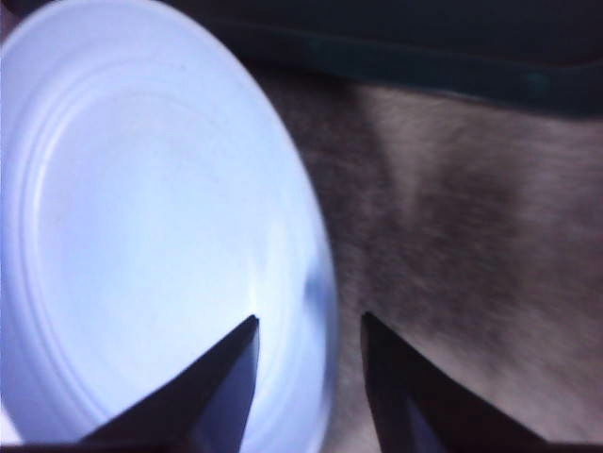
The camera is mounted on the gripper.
The surface at x=100, y=338 from the round light-blue plate @ x=141, y=237, distance? [inches] Number only. 2.1
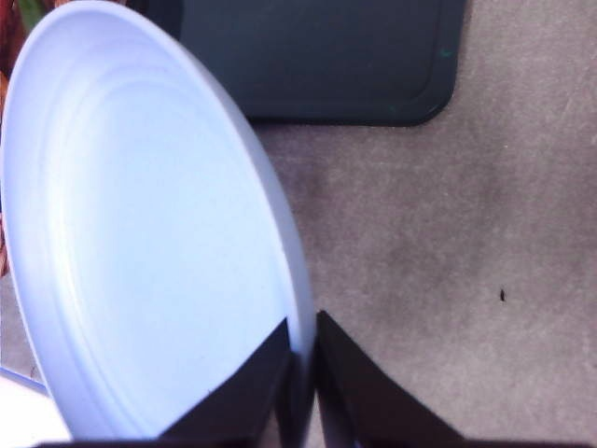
The surface at x=478, y=307 from the plate @ x=141, y=234, distance? [inches] Number only. 6.6
